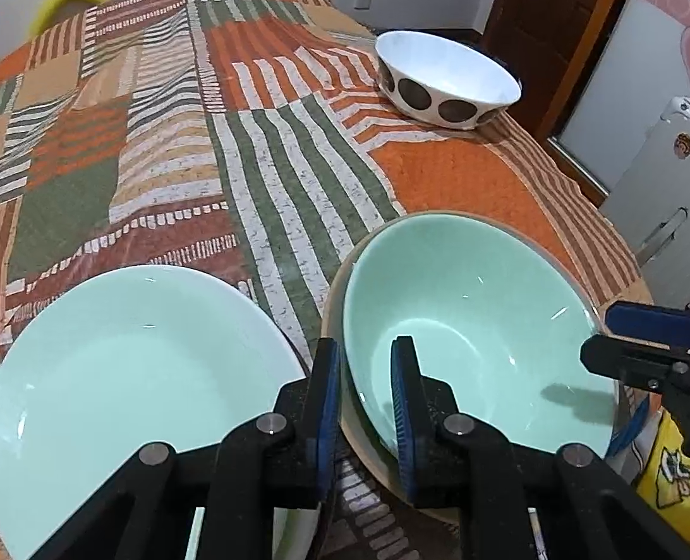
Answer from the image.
[request] Looking at this photo, would you say the pale green plate at pixel x=133, y=386 is nearer to the camera than point x=637, y=18? Yes or no?
[reply] yes
[request] Looking at this photo, would you say point x=219, y=298 is nearer to the camera than point x=230, y=131? Yes or no?
[reply] yes
[request] Looking at this photo, would you say point x=567, y=62 is nearer to the camera than the mint-green bowl at pixel x=469, y=322? Yes or no?
[reply] no
[request] Looking at this photo, would you say point x=383, y=200 is nearer to the camera than point x=357, y=542? Yes or no?
[reply] no
[request] Let me know the depth of point x=646, y=129. Measure in centimetres. Just the number.
[reply] 90
